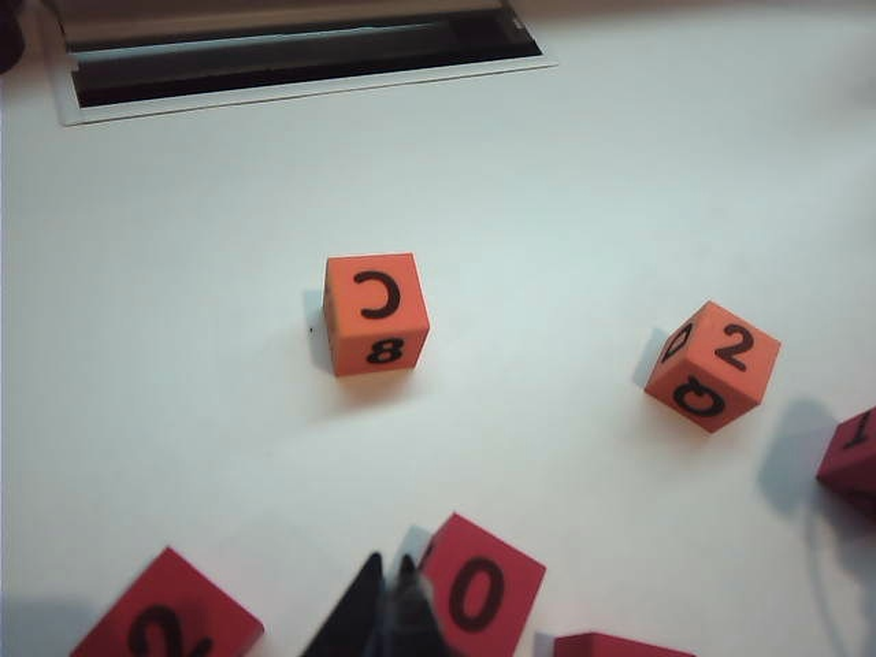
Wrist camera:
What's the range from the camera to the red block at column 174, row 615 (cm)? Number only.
25.2
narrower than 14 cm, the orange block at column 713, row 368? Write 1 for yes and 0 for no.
1
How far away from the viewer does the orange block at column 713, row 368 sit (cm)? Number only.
36.8
